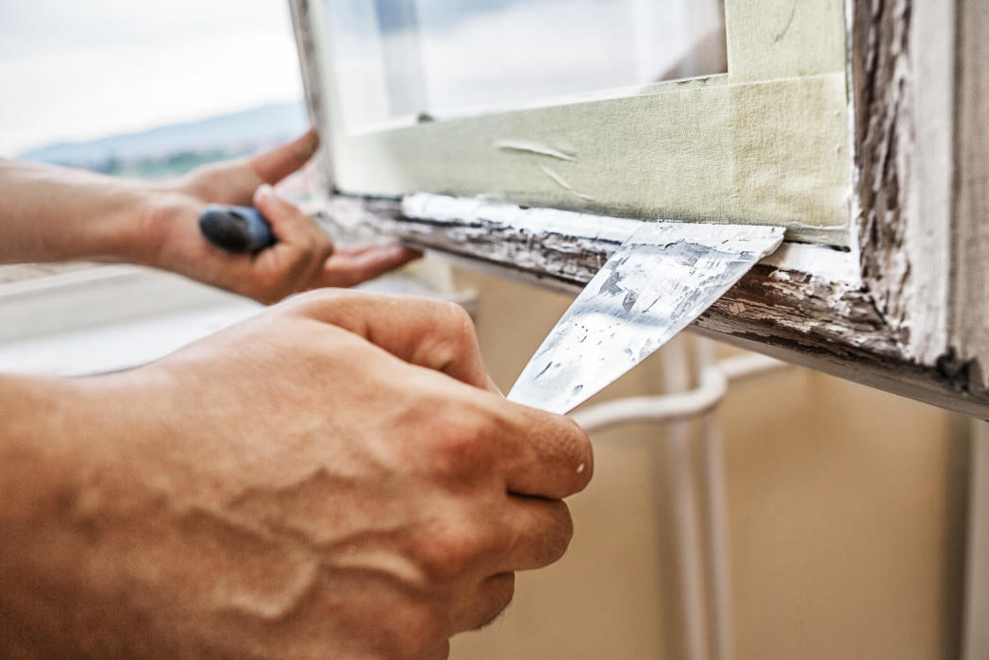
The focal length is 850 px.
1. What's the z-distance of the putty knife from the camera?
About 27.9 centimetres.
